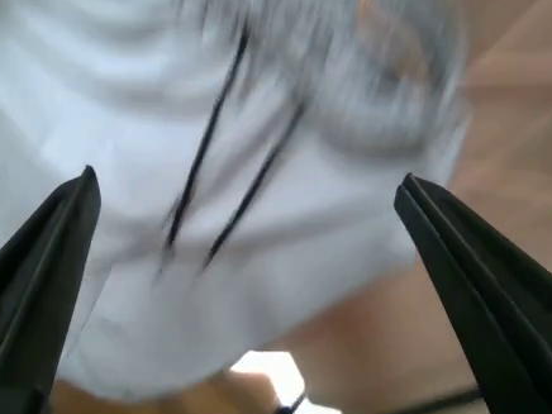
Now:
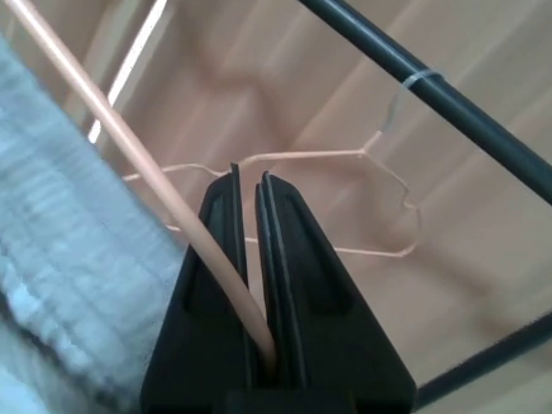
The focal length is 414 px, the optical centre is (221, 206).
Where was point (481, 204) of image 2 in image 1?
out of view
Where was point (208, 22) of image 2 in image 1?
out of view
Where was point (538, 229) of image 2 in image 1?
out of view
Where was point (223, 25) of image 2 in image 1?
out of view
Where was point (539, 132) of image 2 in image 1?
out of view
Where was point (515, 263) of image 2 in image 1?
out of view
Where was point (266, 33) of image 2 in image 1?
out of view
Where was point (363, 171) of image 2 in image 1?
out of view
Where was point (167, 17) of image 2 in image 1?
out of view
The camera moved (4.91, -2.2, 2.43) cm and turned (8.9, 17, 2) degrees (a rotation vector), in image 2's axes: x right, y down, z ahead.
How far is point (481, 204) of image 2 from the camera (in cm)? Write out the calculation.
Same point in image 1: out of view, so can't triangulate
Depth by eye ≈ 51.8 cm
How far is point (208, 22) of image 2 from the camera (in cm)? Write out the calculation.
Same point in image 1: out of view, so can't triangulate
Depth by eye ≈ 55.5 cm
